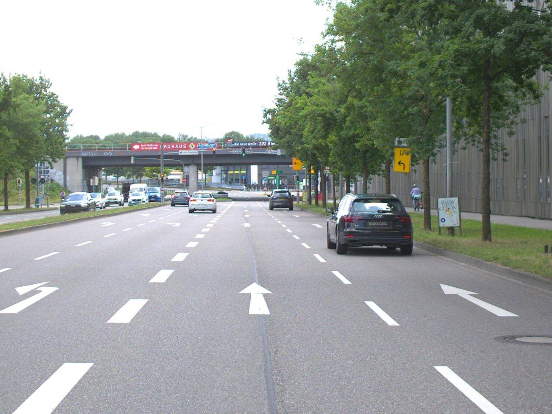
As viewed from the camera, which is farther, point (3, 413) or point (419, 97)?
point (419, 97)

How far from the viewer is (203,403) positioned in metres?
8.38

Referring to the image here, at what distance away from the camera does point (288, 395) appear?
866cm

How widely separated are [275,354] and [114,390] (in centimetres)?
248

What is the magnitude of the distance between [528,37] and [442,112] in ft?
41.3

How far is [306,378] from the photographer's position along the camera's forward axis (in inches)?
374

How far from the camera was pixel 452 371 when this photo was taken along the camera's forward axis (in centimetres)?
994

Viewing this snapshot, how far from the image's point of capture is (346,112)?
5938 centimetres

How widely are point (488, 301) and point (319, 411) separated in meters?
8.46

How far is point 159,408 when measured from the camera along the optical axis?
8.04 metres

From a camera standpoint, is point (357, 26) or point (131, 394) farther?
point (357, 26)

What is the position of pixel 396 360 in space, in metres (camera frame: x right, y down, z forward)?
(1.07, 1.35, 10.53)

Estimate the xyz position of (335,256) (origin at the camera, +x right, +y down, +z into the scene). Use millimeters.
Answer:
(1348, 1110, 26609)

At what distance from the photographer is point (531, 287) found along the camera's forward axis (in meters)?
18.7

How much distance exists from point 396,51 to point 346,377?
3053 centimetres

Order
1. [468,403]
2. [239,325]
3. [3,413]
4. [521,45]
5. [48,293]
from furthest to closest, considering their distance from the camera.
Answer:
[521,45]
[48,293]
[239,325]
[468,403]
[3,413]

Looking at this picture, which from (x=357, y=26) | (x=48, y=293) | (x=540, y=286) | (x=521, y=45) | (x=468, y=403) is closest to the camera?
(x=468, y=403)

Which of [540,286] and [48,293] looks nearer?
[48,293]

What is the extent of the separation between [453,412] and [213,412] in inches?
65.2

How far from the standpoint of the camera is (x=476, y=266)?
23.8m

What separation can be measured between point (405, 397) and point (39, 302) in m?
7.75

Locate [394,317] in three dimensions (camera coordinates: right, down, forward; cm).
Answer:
(142, 130, 1413)

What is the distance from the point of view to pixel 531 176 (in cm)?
5504
